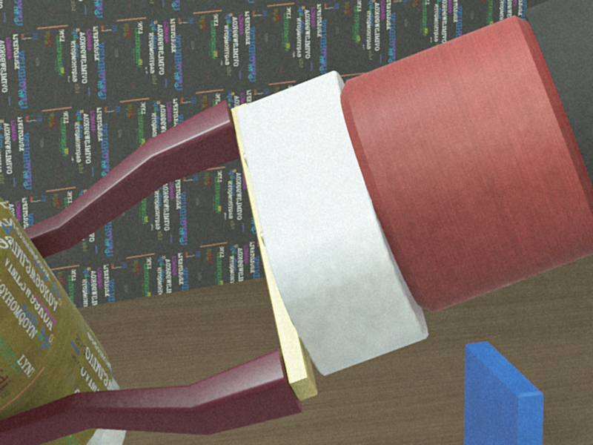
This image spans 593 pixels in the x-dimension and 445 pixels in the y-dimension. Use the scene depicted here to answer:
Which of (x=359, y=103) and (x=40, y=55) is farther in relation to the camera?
(x=40, y=55)

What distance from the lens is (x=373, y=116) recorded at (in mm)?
523

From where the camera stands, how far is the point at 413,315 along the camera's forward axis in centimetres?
52.1

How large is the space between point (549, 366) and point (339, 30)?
0.900 metres

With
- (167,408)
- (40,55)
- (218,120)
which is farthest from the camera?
(40,55)

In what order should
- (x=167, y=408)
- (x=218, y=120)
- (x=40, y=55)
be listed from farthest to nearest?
(x=40, y=55)
(x=218, y=120)
(x=167, y=408)

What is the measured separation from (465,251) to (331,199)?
4.0 centimetres

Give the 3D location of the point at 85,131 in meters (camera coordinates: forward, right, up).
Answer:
(3.791, -0.423, 0.182)

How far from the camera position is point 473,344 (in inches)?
106.55

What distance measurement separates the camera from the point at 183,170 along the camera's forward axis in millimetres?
595

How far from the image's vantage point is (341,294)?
514 mm

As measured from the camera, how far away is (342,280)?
51.2 cm

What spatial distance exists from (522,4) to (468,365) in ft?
5.353

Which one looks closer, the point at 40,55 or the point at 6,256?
the point at 6,256

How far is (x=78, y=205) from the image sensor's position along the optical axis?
0.589m

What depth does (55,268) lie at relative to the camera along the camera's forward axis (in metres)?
3.838

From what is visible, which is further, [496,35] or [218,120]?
[218,120]

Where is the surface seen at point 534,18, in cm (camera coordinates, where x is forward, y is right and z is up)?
(52.8, 6.6, 5.7)

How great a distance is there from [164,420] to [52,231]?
91mm

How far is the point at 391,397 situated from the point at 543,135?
9.523ft

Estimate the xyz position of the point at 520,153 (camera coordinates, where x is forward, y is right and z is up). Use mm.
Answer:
(511, 61, 19)

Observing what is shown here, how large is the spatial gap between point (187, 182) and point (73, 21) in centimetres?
42.6

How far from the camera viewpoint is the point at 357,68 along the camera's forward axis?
4028mm
